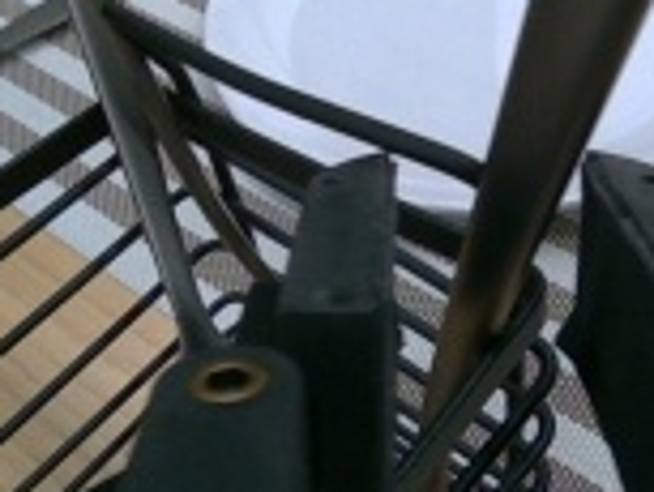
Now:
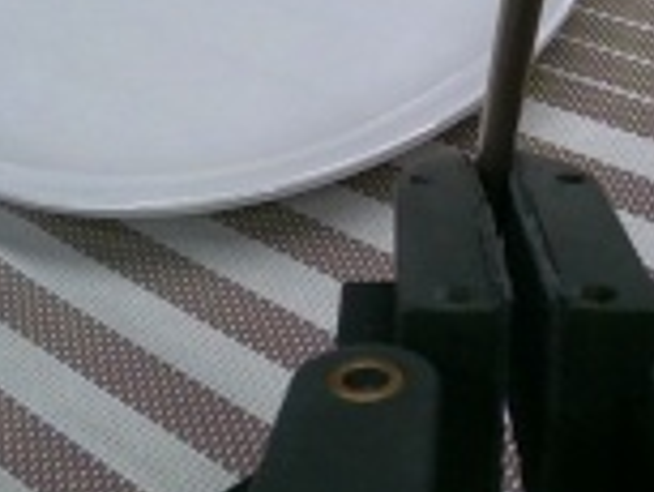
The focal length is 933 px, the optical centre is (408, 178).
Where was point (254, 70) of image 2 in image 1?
hidden
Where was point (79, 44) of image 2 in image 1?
[364, 67]
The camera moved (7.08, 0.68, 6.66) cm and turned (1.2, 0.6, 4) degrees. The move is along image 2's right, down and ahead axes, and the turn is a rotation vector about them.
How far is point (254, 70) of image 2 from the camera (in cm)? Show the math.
In image 1: hidden, so can't triangulate
Depth ≈ 24.3 cm
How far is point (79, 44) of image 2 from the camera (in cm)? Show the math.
In image 1: (364, 67)
Lens distortion: small
With the camera's turn undone = (364, 67) rotated by (-1.2, -0.6, -4) degrees = (347, 90)
Disparity in x = 347 - 79 = 268 px
Pixels from centre = 347 - 408 = -61 px
Depth = (focal length * move right - pixels from centre * move ahead) / disparity = (933 * 7.08 - (-61) * 6.66) / 268 = (6605.64 - (-406.26)) / 268 = 7011.9 / 268 = 26.2 cm
